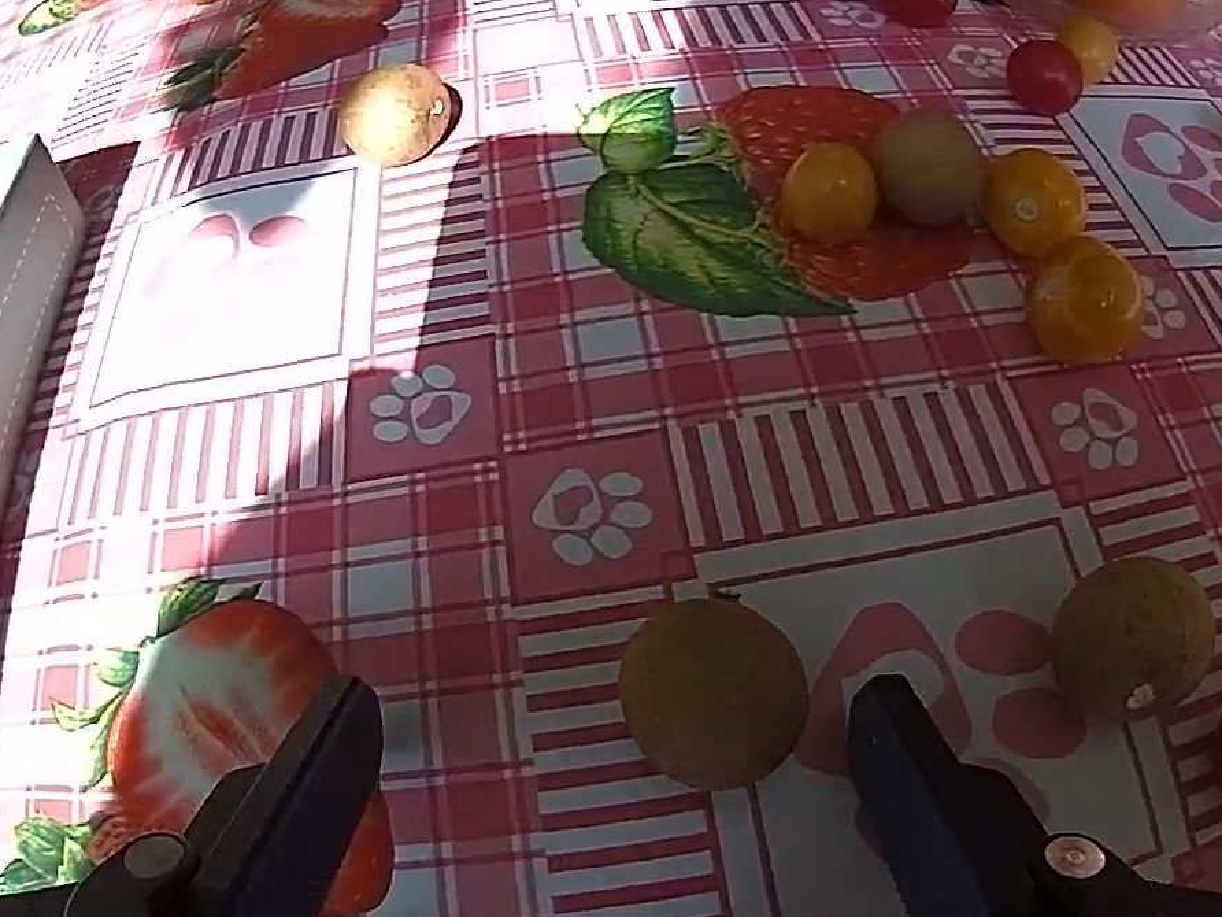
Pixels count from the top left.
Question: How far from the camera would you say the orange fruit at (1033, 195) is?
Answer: About 15.1 centimeters.

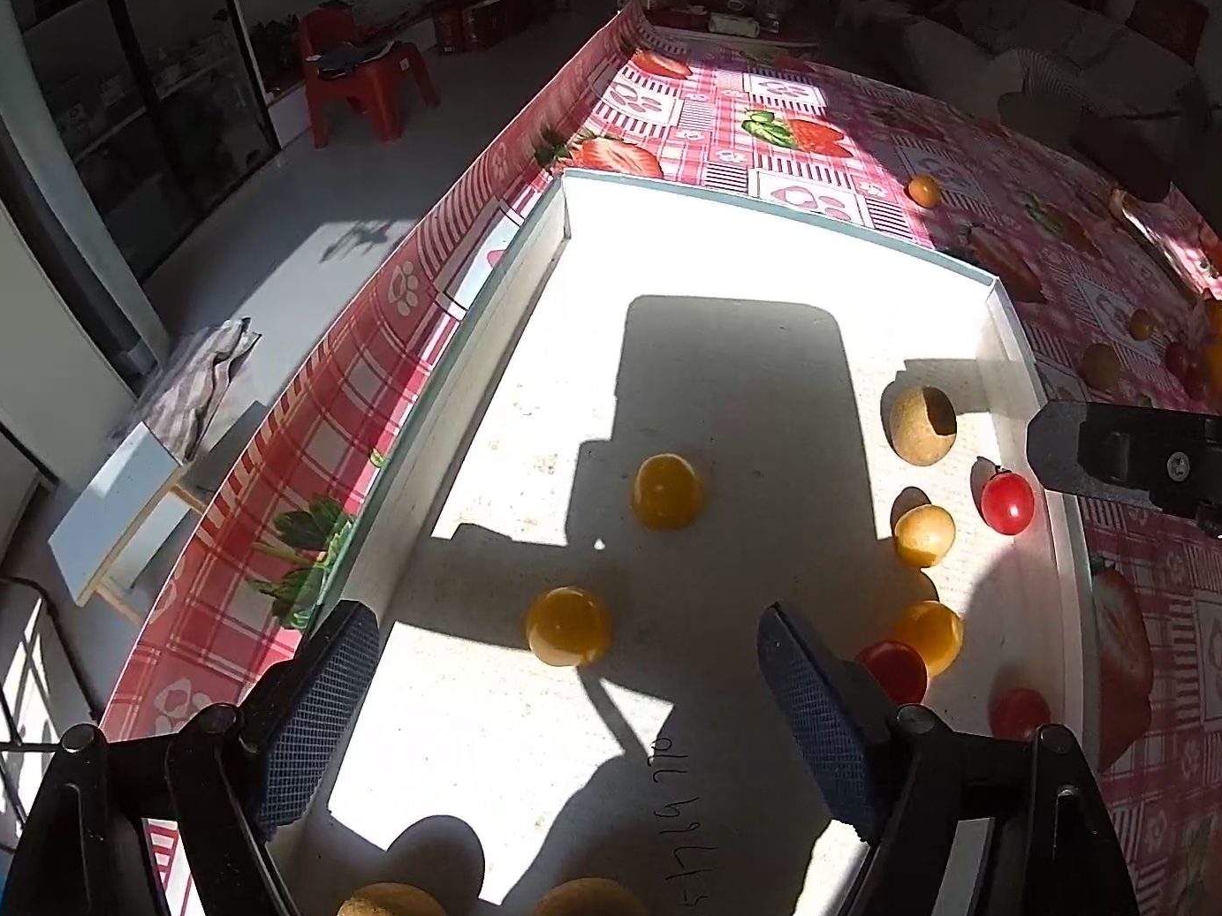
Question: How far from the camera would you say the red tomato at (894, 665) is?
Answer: About 11.2 centimeters.

